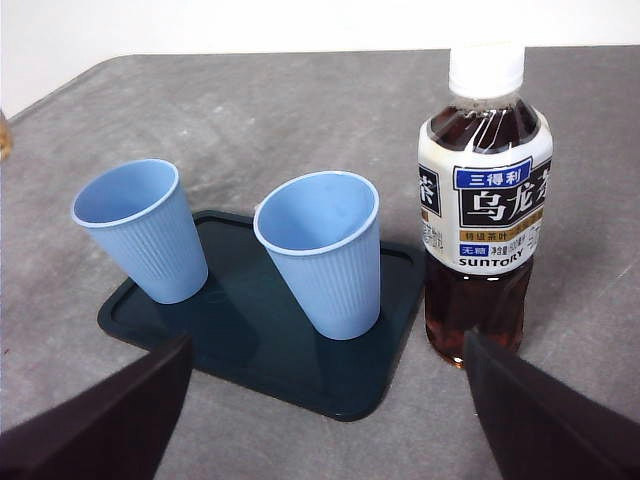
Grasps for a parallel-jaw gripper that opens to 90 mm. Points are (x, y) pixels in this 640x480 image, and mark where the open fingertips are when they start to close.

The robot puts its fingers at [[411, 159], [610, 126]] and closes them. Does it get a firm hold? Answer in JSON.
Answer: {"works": false, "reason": "misses"}

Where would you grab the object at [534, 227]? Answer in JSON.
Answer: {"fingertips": [[401, 131], [580, 97]]}

